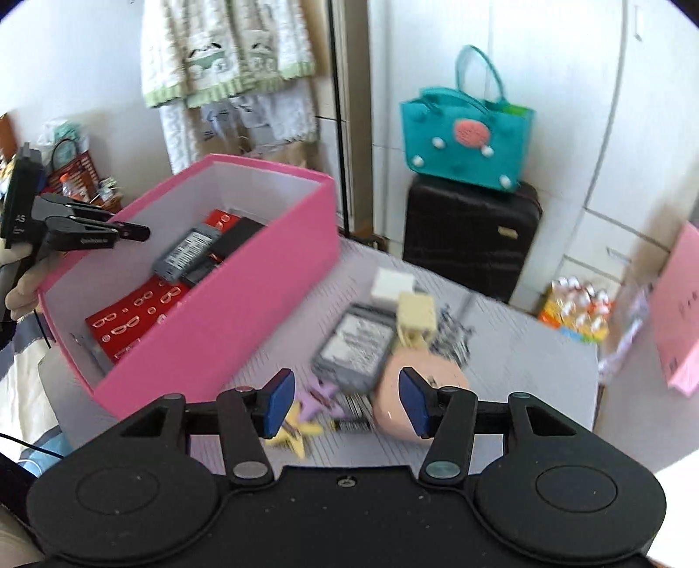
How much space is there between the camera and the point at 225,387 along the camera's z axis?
281 mm

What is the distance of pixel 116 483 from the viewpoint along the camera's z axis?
44 millimetres

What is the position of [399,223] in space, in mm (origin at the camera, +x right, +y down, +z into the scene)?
(204, -302, 1188)

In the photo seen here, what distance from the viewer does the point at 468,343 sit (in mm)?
307

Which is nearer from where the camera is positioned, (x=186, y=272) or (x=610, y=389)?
(x=186, y=272)

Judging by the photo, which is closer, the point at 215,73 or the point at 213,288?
the point at 213,288

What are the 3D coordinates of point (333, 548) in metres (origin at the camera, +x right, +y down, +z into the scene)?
(-0.002, 0.038, 0.039)

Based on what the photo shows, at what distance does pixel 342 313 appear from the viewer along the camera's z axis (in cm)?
32.4

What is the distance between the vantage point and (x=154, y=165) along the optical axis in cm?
130.5

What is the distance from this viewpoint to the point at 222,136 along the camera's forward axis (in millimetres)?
1346

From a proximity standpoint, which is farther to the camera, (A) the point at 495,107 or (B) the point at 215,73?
(B) the point at 215,73

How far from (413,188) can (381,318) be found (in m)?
0.591

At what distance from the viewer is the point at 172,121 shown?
0.801 meters

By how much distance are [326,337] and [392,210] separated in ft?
3.170

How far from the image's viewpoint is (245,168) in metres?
0.369

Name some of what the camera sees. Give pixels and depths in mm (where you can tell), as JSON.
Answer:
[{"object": "cream plug", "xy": [417, 314], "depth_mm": 271}, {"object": "teal felt bag", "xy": [463, 139], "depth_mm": 651}, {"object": "round pink case", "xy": [393, 393]}, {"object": "white cube", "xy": [389, 283], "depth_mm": 333}, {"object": "black suitcase", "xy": [472, 244], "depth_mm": 804}]

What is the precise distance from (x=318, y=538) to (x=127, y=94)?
166.7 cm

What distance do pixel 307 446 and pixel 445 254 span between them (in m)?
0.739
